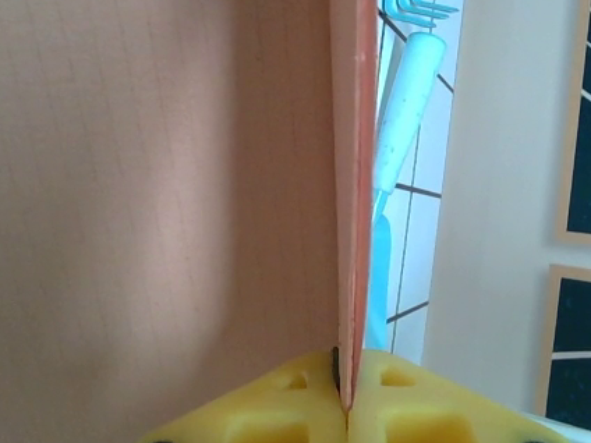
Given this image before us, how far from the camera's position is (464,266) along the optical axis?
53.0cm

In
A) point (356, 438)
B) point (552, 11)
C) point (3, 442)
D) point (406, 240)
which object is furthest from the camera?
point (552, 11)

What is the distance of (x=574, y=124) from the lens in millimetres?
491

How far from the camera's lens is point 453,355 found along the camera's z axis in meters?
0.537

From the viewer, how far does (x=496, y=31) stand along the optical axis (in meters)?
0.521

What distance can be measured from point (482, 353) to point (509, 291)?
6.5cm

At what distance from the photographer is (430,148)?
0.455m

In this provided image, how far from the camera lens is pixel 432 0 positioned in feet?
1.354

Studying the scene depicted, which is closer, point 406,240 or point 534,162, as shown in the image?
point 406,240

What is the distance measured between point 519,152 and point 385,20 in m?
0.251

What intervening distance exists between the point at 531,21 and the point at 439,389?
1.726 ft

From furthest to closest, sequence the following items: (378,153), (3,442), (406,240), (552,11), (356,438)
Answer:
(552,11)
(406,240)
(378,153)
(3,442)
(356,438)

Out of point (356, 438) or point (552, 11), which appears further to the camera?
point (552, 11)

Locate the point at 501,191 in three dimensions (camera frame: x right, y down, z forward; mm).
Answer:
(199, -29, 520)

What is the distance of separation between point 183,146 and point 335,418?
2.24 inches

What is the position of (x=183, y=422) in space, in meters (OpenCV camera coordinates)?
(-0.014, 0.025, 0.071)

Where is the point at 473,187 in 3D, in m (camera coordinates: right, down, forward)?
(0.174, -0.033, 0.527)

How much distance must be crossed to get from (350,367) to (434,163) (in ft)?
1.375

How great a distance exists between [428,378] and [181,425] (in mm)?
34

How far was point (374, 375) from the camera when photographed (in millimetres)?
82

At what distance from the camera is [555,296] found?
19.61 inches

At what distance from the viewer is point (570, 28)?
0.492m

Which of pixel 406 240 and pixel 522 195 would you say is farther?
pixel 522 195
